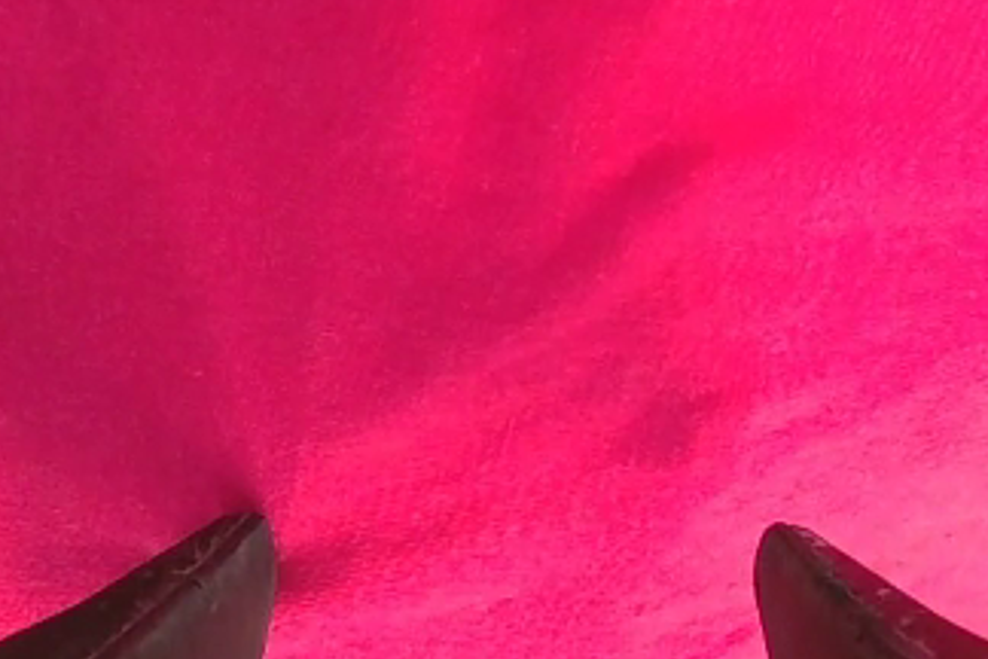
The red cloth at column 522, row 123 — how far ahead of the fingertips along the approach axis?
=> That'd be 2.1 centimetres.
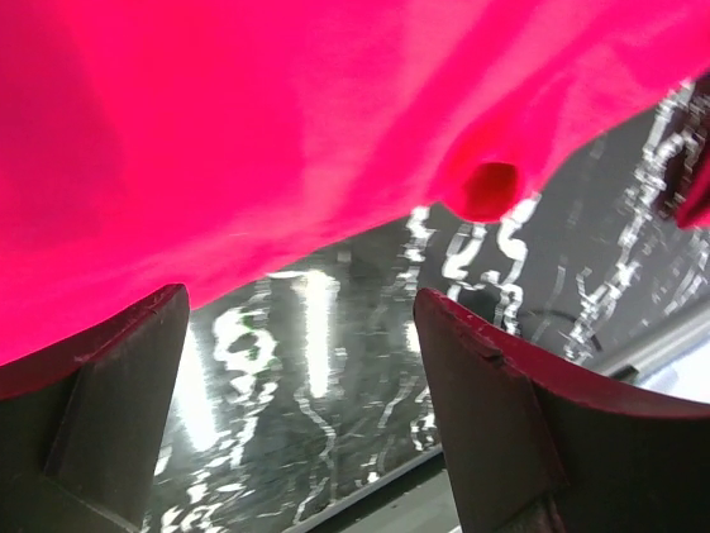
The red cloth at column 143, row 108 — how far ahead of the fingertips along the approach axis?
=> That'd be 4.3 centimetres.
